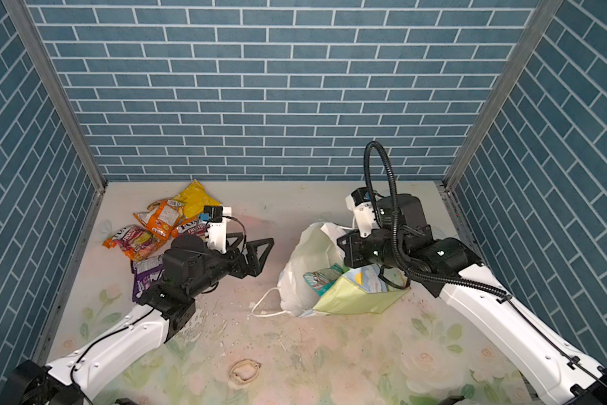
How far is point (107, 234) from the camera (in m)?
1.109
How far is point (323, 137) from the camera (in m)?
1.142
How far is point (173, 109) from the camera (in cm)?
107.5
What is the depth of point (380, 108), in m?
1.064
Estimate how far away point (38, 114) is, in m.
0.951
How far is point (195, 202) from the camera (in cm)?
114.8
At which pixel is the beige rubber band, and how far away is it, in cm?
(236, 380), 82.0 cm
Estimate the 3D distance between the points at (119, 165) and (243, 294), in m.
0.632
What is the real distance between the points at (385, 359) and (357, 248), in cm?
35.1
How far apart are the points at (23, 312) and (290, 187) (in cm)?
82.9
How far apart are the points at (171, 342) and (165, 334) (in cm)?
33.6
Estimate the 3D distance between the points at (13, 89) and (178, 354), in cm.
73.2
